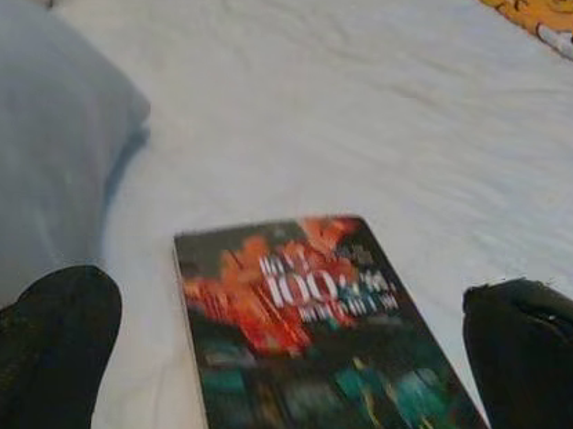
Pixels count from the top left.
Relative to the camera, the surface at 355,163 sits at a depth of 52 centimeters.
In the depth comparison of the surface at 337,116 and the surface at 308,315, the closer one is the surface at 308,315.
Looking through the camera, the surface at 29,168 is about 25 centimeters away.
Straight-line distance, the surface at 355,163 to the surface at 337,116: 9 centimeters.
The image puts the surface at 438,105 at a depth of 64 centimeters.
